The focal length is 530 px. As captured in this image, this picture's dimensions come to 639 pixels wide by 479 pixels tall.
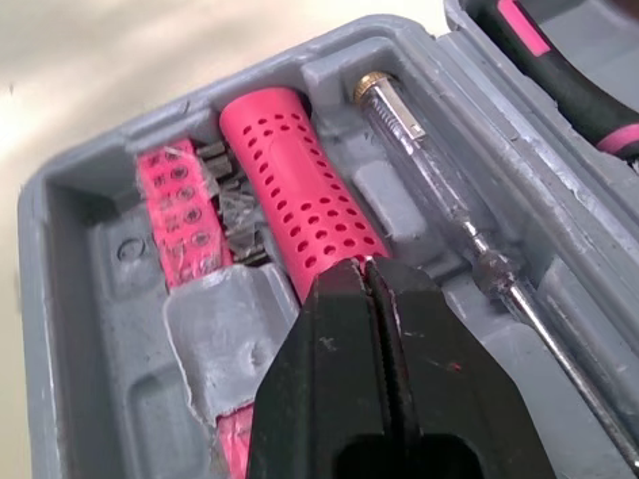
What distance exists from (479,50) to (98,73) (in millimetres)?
138

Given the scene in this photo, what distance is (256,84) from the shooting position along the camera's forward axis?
0.14 meters

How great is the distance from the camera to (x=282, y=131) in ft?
0.44

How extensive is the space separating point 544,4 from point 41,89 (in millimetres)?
177

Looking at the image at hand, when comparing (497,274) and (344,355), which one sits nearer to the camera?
(344,355)

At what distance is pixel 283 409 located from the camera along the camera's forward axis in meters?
0.06

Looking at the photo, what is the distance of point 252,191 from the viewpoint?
0.13 meters

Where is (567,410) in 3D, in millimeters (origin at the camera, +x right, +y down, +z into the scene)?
(41, 28, 86)

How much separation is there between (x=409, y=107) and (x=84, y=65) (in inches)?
5.29

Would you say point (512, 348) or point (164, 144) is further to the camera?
point (164, 144)

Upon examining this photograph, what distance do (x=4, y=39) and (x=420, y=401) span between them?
0.24m

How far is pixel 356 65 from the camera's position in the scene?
13.9 cm

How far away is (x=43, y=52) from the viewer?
0.688ft

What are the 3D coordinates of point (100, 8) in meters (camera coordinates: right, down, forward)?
(-0.091, -0.096, 0.216)

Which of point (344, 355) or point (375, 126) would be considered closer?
point (344, 355)

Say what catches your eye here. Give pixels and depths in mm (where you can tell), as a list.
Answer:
- pink perforated handle (297, 187): 123 mm
- clear tester screwdriver (452, 226)

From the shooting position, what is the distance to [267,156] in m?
0.13

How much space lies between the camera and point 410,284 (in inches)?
3.44
